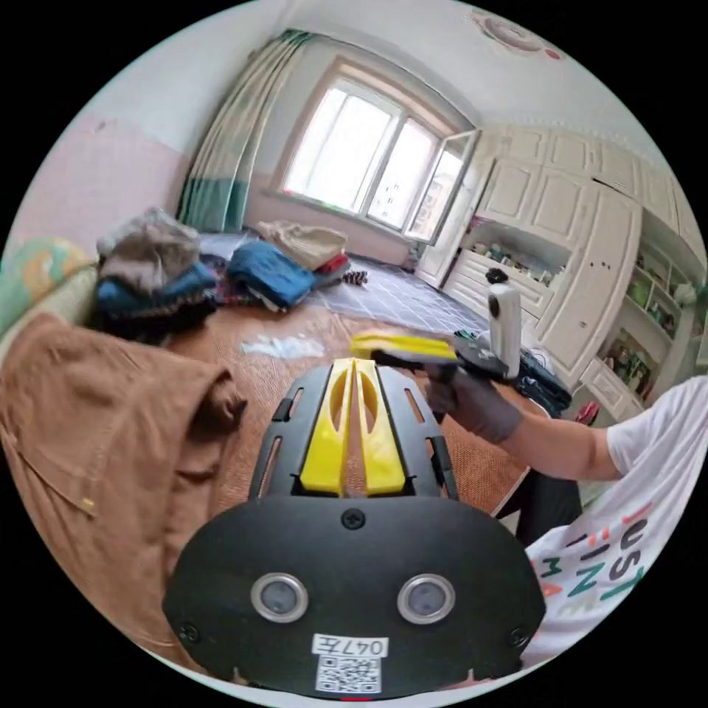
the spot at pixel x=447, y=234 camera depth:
3.25 metres.
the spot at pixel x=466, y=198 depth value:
2.77 metres.
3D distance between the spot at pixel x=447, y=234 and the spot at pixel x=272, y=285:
3.72 metres.
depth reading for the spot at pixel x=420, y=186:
3.58 metres.
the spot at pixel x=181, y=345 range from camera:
0.52 metres.
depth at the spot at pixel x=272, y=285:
0.88 metres.
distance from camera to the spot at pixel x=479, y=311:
2.96 metres.
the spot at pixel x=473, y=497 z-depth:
0.48 metres.
